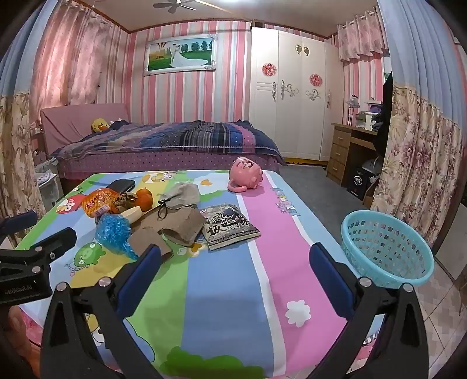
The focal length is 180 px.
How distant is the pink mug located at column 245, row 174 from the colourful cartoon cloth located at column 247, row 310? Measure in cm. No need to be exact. 34
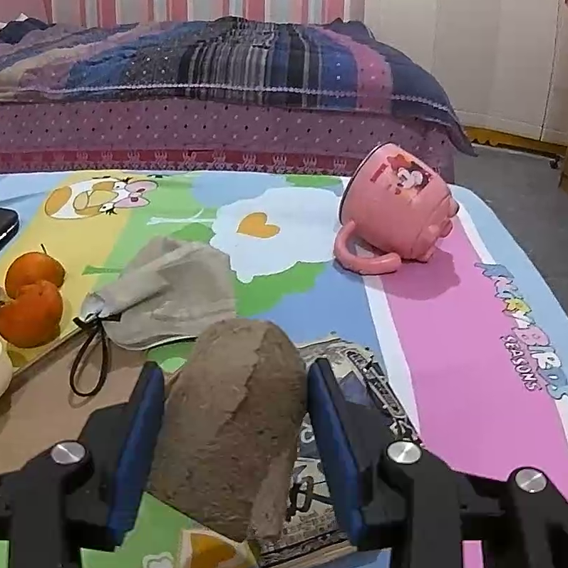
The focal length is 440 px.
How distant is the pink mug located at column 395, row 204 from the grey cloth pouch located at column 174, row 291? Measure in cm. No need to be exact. 16
